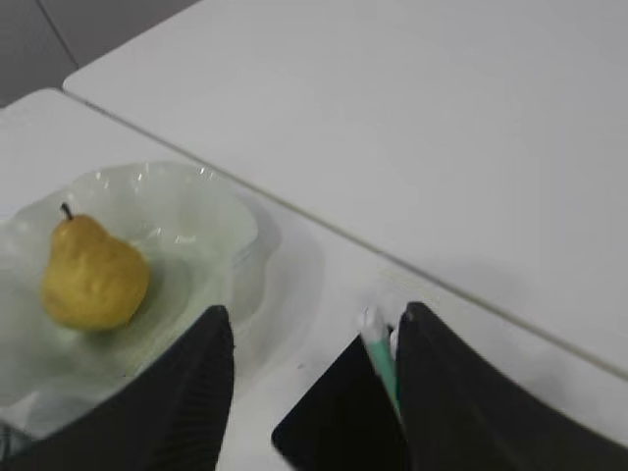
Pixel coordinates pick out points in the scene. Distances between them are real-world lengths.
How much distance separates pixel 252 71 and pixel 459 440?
0.60 m

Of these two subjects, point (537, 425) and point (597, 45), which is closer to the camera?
point (537, 425)

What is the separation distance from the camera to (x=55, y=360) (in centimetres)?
34.5

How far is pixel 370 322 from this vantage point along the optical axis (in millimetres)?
212

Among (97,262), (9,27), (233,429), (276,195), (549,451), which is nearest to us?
(549,451)

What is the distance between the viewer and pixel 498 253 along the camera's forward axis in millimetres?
360

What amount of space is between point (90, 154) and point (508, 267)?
45.6 centimetres

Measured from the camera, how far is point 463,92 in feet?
1.66

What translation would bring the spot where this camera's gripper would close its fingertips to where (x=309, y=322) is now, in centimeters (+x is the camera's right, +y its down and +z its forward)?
(-0.4, 5.1, 22.8)

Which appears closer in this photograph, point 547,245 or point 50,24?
point 547,245

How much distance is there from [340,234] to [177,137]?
9.82 inches

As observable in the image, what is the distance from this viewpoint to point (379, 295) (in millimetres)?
353

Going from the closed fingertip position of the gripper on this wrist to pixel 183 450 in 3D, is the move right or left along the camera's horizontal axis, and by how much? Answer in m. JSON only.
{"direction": "left", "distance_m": 0.020}

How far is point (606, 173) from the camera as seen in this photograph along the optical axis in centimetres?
39.6

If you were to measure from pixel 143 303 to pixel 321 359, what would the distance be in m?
0.15

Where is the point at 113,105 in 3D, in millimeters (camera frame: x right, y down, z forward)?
(-260, -144, 622)

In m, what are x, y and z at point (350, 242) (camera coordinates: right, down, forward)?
(0.028, 0.021, 0.392)

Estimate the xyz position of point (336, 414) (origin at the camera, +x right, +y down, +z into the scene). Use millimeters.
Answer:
(9, 85, 209)

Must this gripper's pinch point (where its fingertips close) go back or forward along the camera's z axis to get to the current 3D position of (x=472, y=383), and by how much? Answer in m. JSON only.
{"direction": "back", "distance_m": 0.040}

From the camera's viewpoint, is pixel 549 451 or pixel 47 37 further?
pixel 47 37

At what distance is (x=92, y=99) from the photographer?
0.64 metres

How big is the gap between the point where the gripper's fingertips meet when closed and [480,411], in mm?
55

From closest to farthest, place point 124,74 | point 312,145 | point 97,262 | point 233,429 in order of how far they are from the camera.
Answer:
point 233,429
point 97,262
point 312,145
point 124,74

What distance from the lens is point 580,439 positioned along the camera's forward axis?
0.216ft

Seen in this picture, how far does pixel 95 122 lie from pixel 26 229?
24.4 centimetres

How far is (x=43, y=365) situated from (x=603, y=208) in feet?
1.39

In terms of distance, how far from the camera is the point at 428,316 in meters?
0.11
